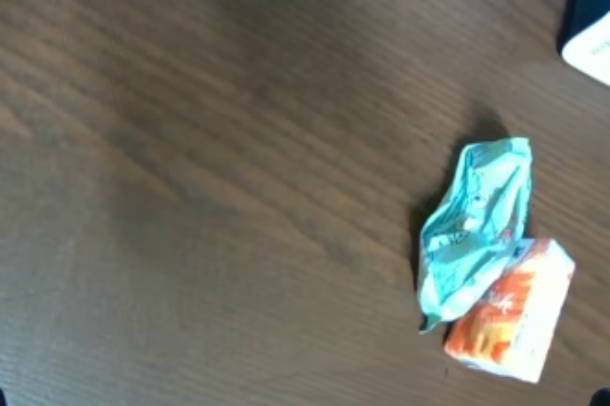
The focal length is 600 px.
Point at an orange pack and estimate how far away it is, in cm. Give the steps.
Pixel: (500, 337)
Endpoints: (489, 369), (532, 238)
Span in pixels = √((532 - 489)² + (369 - 238)²) = 138 px
Actual span ≈ 7.5 cm
Distance = focal length · actual span / span in pixels = 600 · 7.5 / 138 = 32.6 cm
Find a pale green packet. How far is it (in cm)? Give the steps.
Pixel: (473, 234)
Endpoints: (422, 327), (521, 138)
Span in pixels = √((521 - 422)² + (327 - 138)²) = 213 px
Actual span ≈ 12.4 cm
Distance = focal length · actual span / span in pixels = 600 · 12.4 / 213 = 34.9 cm
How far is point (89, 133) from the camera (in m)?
0.295
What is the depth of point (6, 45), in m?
0.286
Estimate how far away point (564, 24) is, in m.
0.405
